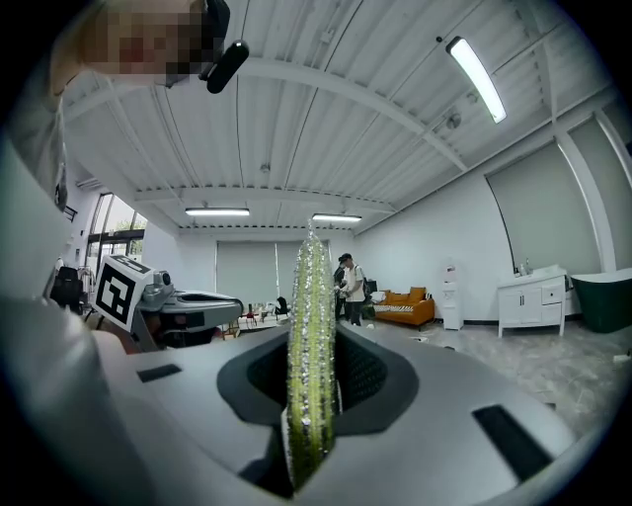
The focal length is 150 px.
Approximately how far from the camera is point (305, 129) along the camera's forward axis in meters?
1.446

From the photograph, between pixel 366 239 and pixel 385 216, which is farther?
pixel 366 239

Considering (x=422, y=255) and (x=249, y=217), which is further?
(x=249, y=217)

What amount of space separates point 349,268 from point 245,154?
2442 millimetres

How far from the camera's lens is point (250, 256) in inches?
162.94

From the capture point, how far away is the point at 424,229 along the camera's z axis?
115.06 inches

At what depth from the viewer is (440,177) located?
2274mm

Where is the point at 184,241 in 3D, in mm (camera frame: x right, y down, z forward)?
(-3904, -281, 3363)

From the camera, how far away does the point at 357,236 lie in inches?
201.80

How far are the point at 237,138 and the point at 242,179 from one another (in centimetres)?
78.9

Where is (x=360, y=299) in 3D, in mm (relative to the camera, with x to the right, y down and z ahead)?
(695, 855, 2522)

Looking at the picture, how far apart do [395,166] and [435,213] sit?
1.405 meters

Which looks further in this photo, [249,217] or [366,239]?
[366,239]

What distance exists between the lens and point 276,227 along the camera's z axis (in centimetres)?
431.7

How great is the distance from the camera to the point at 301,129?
4.702 ft

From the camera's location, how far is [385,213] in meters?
3.744

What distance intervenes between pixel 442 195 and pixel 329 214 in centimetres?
240.9
